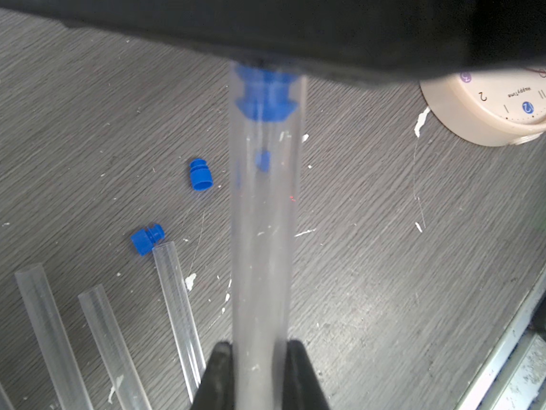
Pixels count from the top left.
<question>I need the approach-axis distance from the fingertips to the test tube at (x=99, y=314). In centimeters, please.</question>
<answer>9cm</answer>
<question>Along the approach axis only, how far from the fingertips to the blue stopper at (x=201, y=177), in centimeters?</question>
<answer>15cm</answer>
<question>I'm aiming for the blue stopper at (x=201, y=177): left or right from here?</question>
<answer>left</answer>
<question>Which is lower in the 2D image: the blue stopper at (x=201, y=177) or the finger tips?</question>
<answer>the finger tips</answer>
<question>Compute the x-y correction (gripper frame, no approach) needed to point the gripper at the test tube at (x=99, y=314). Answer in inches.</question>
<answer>4in to the left, 3in down</answer>
